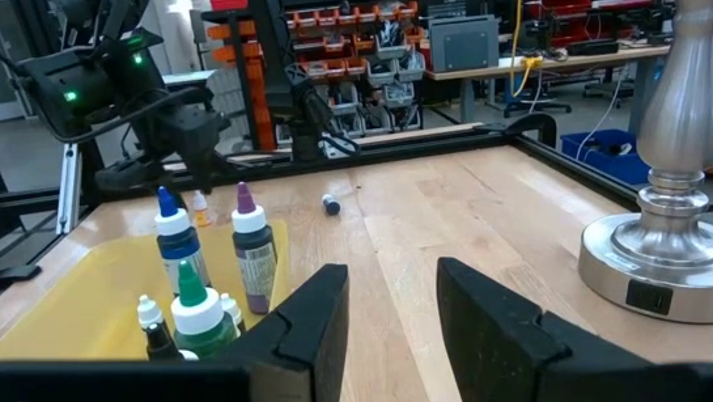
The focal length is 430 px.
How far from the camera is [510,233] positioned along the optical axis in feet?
1.548

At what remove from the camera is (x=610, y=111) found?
3.435 metres

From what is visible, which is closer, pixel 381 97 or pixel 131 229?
pixel 131 229

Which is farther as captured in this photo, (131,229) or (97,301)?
(131,229)

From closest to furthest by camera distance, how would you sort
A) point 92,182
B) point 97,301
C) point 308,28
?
point 97,301 < point 92,182 < point 308,28

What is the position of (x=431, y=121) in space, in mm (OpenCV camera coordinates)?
(567, -606, 3203)

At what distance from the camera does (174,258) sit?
0.367 metres

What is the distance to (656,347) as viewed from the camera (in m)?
0.300

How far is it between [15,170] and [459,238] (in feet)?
12.516

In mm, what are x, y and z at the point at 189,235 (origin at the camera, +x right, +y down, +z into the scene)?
(-148, 30, 369)

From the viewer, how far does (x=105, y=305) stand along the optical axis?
0.387m

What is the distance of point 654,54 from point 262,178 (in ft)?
8.373

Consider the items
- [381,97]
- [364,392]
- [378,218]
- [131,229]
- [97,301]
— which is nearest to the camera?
[364,392]

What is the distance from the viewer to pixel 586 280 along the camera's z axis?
1.217 feet

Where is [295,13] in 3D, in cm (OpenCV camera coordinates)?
(-31.9, -97.0, 217.2)

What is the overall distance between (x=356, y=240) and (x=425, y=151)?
1.061 ft

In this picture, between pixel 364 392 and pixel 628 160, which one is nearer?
pixel 364 392

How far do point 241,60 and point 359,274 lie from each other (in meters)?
2.307

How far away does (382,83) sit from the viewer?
2.268 m

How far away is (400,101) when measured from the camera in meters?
2.342

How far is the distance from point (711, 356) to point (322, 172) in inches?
22.25

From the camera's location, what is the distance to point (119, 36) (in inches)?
16.88

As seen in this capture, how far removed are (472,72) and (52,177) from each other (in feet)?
9.587
